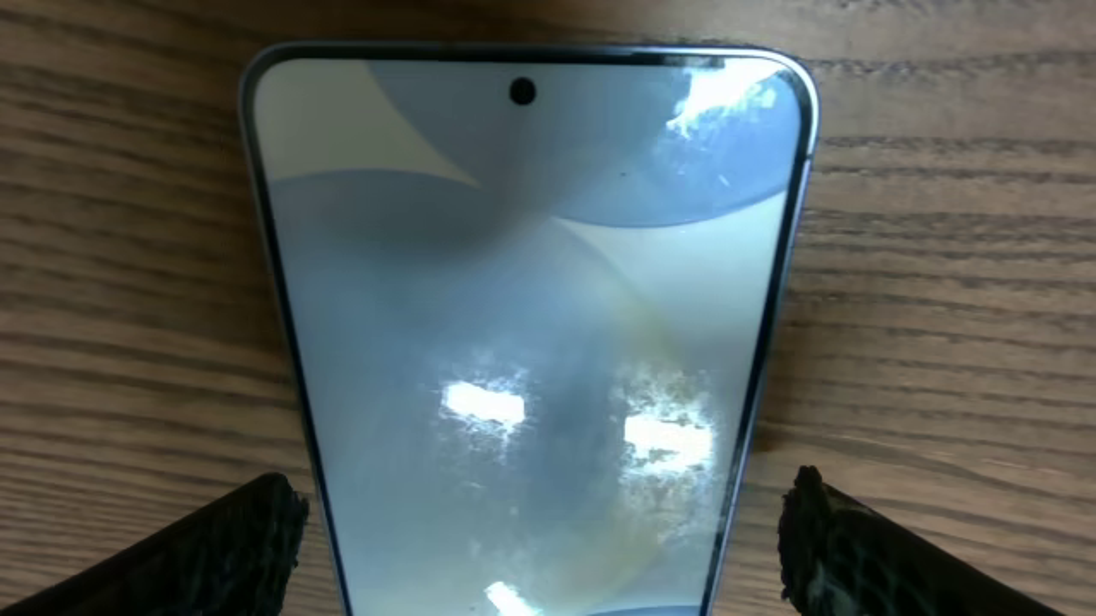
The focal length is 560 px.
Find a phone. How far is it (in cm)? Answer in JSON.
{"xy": [531, 202], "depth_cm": 7.6}
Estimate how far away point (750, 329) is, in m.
0.083
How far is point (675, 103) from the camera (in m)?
0.069
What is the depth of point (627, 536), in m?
0.102
